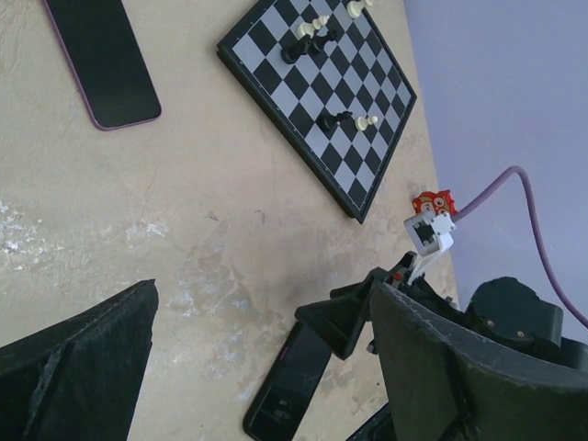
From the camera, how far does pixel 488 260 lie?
79.6 centimetres

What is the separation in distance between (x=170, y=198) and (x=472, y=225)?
63.2 cm

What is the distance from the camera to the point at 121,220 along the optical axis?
36.9 cm

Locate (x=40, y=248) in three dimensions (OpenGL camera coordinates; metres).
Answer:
(-0.210, -0.023, -0.320)

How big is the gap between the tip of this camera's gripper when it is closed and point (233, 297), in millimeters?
310

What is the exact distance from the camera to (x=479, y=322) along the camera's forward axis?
315 mm

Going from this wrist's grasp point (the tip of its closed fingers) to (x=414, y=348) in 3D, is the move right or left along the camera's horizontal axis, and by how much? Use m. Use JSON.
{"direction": "right", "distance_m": 0.042}

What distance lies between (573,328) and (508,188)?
0.903 feet

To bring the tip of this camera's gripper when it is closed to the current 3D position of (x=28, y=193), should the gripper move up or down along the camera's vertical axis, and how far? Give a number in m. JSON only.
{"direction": "up", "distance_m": 0.048}

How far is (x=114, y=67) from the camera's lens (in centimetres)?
37.1

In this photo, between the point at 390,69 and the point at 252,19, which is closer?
the point at 252,19

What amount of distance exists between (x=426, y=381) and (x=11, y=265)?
0.33 metres

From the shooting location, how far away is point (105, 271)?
0.35 metres

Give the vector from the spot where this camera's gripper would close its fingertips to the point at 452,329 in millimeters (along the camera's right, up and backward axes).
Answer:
(51, -1, 50)

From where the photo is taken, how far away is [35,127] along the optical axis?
1.071 feet

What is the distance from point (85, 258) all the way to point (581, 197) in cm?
75.0

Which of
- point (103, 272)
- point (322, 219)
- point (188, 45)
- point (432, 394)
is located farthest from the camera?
point (322, 219)

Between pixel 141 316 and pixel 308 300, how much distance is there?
1.350 feet

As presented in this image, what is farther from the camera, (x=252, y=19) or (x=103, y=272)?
(x=252, y=19)

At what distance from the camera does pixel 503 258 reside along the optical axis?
77.6 centimetres

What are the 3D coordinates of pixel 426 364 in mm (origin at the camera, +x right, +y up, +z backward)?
(31, -33, -91)

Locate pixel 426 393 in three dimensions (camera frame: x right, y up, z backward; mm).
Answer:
(31, -40, -91)

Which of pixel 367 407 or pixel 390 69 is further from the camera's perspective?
pixel 390 69

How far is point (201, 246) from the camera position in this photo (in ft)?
1.40

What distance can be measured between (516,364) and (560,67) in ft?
2.51

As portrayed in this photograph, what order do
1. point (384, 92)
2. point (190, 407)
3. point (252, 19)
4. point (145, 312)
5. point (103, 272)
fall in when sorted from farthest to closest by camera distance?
point (384, 92), point (252, 19), point (190, 407), point (103, 272), point (145, 312)

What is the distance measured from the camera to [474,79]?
0.76 m
